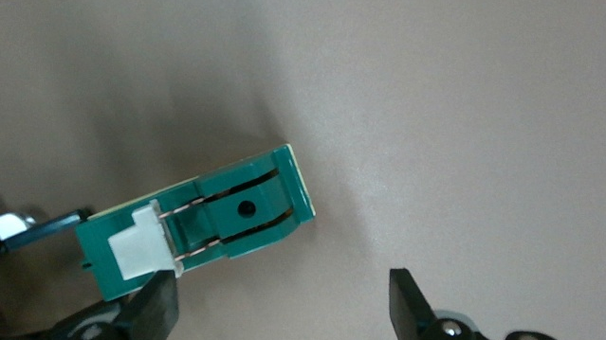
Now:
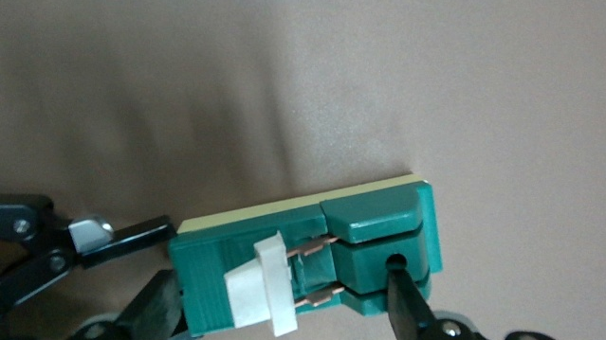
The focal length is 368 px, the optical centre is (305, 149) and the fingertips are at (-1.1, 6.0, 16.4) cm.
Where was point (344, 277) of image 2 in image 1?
[214, 229]
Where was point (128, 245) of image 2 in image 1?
[45, 231]
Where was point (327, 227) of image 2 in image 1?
[196, 191]
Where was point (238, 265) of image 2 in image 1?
[120, 231]
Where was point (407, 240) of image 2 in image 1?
[253, 187]
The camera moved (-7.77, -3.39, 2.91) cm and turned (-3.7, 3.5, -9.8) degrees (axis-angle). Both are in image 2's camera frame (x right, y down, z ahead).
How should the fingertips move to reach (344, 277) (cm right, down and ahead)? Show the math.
In image 1: (214, 229)
Lens distortion: small
With the camera's turn undone = (214, 229) rotated by (3.7, -3.5, 9.8) degrees = (180, 187)
Disparity in x = 180 - 344 = -164 px
Pixels from centre = 180 - 305 = -125 px
Depth = (focal length × move right - pixels from centre × move ahead) / disparity = (368 × (-7.77) - (-125) × 2.91) / (-164) = (-2859.36 - (-363.75)) / (-164) = -2495.61 / (-164) = 15.2 cm
Right of the camera = (x - centre x) × depth / focal length = (344 - 305) × 15.2 / 368 = 1.6 cm
Down from the camera = (y - centre y) × depth / focal length = (277 - 149) × 15.2 / 368 = 5.3 cm
Offset = (right, down, depth) - fingertips = (1.6, 5.3, 15.2) - (-1.1, 6.0, 16.4) = (2.7, -0.7, -1.2) cm
Would the fingertips close on that exact spot? maybe
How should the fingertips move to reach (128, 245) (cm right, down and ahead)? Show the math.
In image 1: (45, 231)
Lens distortion: small
With the camera's turn undone = (45, 231) rotated by (3.7, -3.5, 9.8) degrees = (4, 161)
Disparity in x = 4 - 128 = -124 px
Pixels from centre = 4 - 305 = -301 px
Depth = (focal length × move right - pixels from centre × move ahead) / disparity = (368 × (-7.77) - (-301) × 2.91) / (-124) = (-2859.36 - (-875.91)) / (-124) = -1983.45 / (-124) = 16.0 cm
Right of the camera = (x - centre x) × depth / focal length = (128 - 305) × 16.0 / 368 = -7.7 cm
Down from the camera = (y - centre y) × depth / focal length = (245 - 149) × 16.0 / 368 = 4.2 cm
Offset = (right, down, depth) - fingertips = (-7.7, 4.2, 16.0) - (-1.1, 6.0, 16.4) = (-6.6, -1.8, -0.4) cm
Would the fingertips close on that exact spot? no
